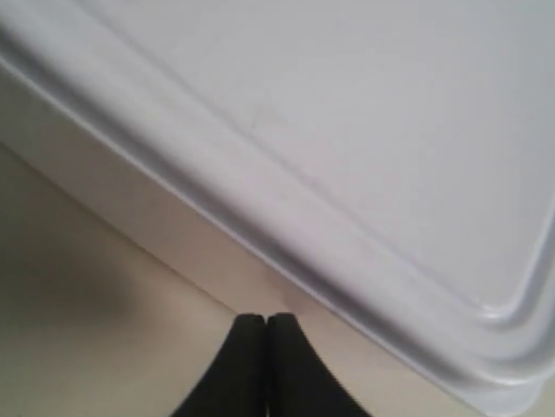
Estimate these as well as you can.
farthest of the spot at 240,299 and the spot at 295,389: The spot at 240,299
straight-line distance the spot at 165,408 to the spot at 44,374: 3 centimetres
farthest of the spot at 270,324 and the spot at 343,396: The spot at 270,324
camera-to-spot at 167,278 distance: 15 centimetres
camera range to the spot at 165,408: 14 centimetres
the spot at 44,374 camera distance: 13 centimetres
